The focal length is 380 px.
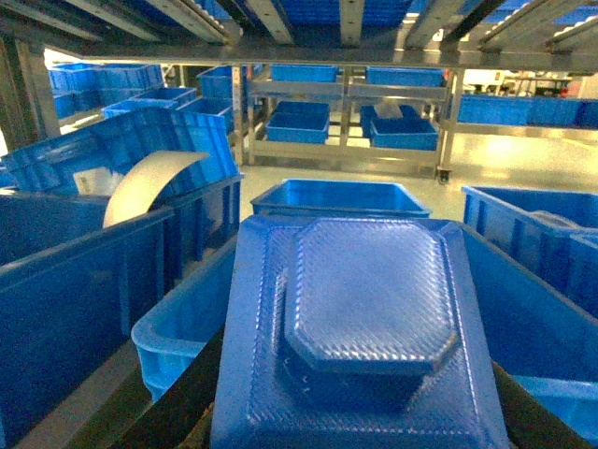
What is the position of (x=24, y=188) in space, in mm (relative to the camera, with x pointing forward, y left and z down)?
(670, 504, -82)

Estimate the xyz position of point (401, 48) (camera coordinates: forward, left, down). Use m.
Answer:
(0.842, -0.208, -0.417)

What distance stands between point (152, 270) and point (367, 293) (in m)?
0.567

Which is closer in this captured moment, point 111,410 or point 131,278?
point 111,410

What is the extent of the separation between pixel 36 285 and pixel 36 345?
58mm

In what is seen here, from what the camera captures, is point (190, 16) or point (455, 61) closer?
point (190, 16)

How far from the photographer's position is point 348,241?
67mm

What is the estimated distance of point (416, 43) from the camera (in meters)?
0.802

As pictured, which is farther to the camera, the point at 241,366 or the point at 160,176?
the point at 160,176

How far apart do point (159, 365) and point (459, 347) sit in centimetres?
20.7

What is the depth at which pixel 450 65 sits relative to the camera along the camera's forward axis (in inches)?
32.77

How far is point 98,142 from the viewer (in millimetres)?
641

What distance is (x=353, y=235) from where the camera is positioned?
68mm

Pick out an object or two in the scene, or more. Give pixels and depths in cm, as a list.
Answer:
- blue crate (178, 327): 27.3 cm

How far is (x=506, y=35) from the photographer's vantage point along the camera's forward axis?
71.2cm

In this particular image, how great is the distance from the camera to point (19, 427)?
1.091ft

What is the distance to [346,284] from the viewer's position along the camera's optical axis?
0.207ft
